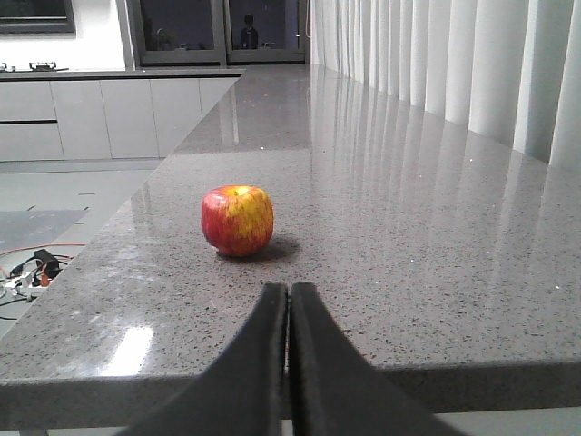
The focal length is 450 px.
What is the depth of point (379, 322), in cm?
33.7
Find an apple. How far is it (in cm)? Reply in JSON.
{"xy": [237, 213], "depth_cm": 41.7}
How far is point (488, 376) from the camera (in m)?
0.293
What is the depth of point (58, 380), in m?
0.287
